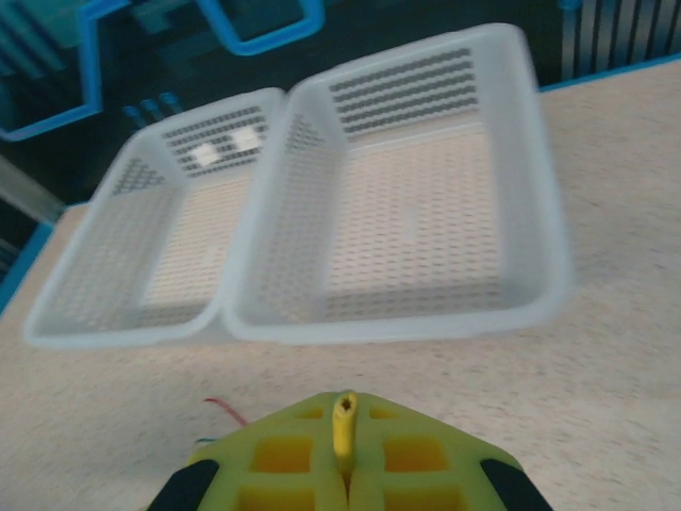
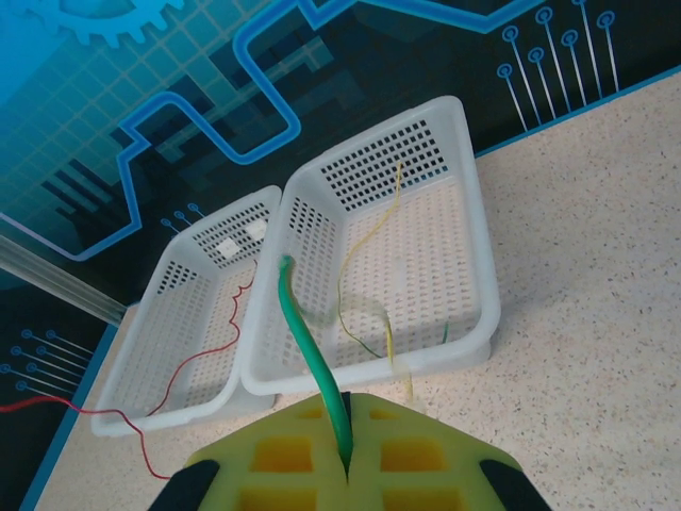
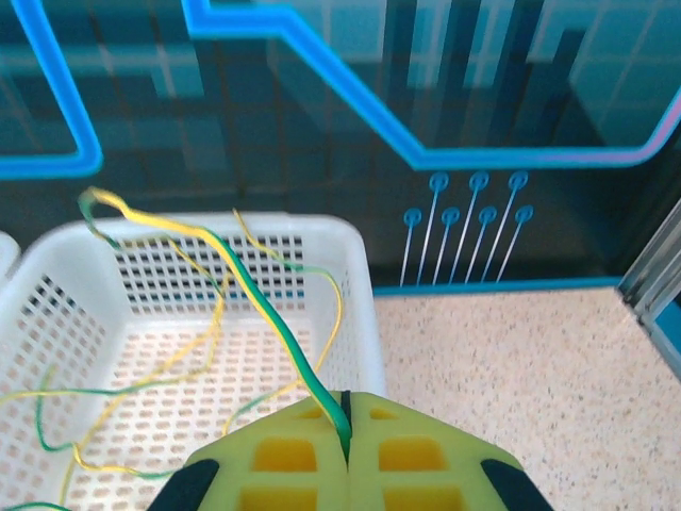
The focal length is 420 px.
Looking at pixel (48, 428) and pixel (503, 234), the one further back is pixel (503, 234).
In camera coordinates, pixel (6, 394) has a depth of 274 mm.
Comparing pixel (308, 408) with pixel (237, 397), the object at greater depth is pixel (237, 397).
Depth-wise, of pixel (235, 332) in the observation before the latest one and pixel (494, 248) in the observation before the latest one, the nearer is pixel (494, 248) in the observation before the latest one.
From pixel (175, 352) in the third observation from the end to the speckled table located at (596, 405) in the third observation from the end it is 423 mm.
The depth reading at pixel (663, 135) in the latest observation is 352 mm.
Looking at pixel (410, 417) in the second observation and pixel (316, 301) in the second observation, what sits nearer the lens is pixel (410, 417) in the second observation.
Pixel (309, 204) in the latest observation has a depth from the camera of 374 mm.
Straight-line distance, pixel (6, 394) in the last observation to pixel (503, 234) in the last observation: 428 mm.
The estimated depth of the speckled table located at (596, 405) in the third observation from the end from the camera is 301 mm.
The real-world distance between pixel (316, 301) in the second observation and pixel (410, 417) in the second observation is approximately 459 mm.
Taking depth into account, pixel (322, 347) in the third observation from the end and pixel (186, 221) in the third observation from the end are 322 mm apart.
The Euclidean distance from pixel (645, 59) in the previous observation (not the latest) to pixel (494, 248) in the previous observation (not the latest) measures 286 mm.
